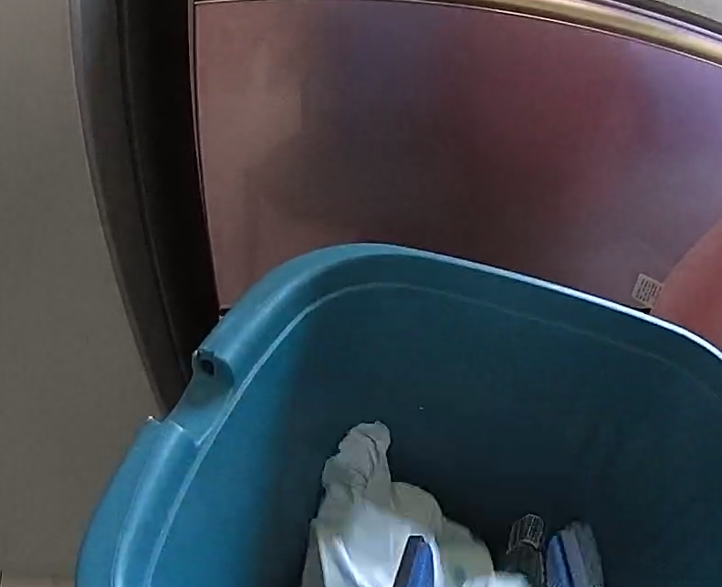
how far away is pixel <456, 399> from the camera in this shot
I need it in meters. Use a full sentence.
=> The camera is separated from pixel <456, 399> by 0.241 meters.
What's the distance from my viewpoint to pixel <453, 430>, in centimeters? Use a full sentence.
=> Pixel <453, 430> appears at a camera distance of 25.0 centimeters.
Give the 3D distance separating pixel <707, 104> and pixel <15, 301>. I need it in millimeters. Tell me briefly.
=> Straight-line distance, pixel <707, 104> to pixel <15, 301>: 595 millimeters.
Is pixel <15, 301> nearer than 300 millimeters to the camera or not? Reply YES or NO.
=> NO
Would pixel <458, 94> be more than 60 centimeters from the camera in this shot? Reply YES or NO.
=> NO
